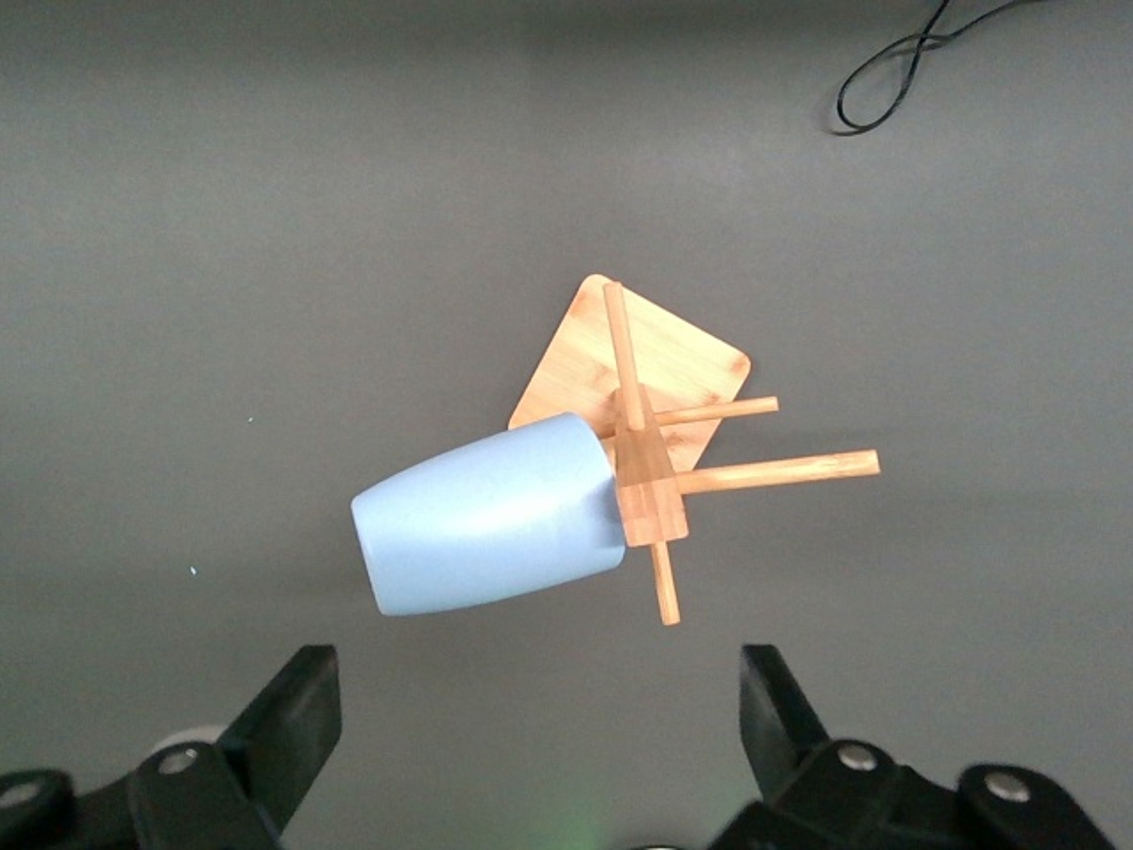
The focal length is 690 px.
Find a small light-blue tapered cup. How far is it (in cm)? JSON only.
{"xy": [508, 514], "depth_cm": 28.5}
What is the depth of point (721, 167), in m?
0.574
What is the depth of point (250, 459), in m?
0.630
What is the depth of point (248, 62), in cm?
57.8
